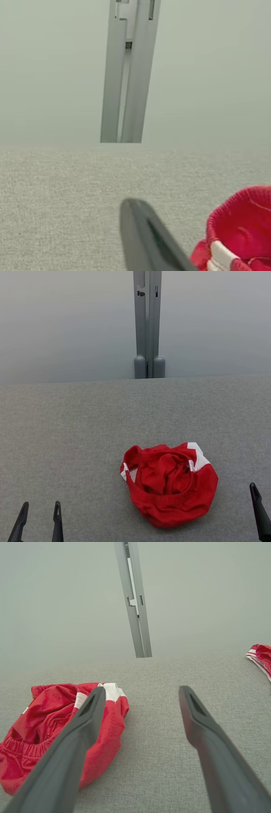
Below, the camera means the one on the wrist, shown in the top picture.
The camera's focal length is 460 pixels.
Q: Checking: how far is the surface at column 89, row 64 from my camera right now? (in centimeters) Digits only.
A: 82.9
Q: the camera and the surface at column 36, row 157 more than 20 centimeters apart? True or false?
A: true
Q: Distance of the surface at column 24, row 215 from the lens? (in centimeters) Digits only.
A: 36.3
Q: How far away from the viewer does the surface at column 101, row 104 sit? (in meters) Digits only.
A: 0.862
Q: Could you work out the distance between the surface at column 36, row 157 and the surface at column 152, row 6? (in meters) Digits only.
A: 0.432
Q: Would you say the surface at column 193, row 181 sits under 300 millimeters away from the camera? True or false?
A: false
